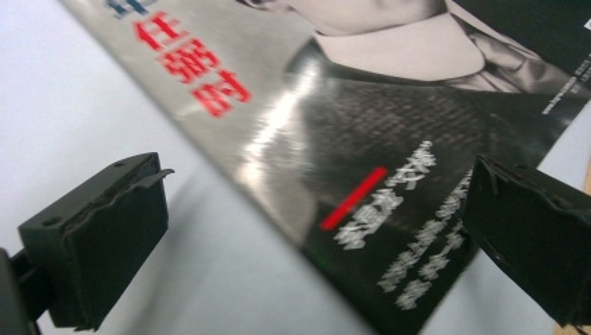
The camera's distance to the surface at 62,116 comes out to 11 centimeters.
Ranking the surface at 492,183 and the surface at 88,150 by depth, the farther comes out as the surface at 88,150.
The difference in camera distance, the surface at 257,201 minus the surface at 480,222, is 2 centimeters.
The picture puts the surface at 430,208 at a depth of 11 centimeters.
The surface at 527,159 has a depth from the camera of 11 centimeters.
